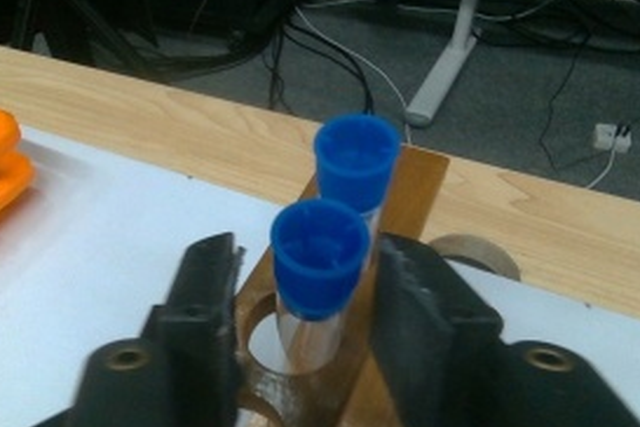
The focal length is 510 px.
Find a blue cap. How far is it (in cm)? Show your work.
Location: (320, 235)
Edges: (315, 201), (329, 315)
Size in the image = sqrt((329 - 315)^2 + (315 - 201)^2) = 115 px
Actual size ≈ 1.7 cm
Depth = focal length * actual size / size in the image = 510 * 1.7 / 115 = 7.5 cm
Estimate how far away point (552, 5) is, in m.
1.619
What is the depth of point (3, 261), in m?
0.254
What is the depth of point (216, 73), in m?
1.533
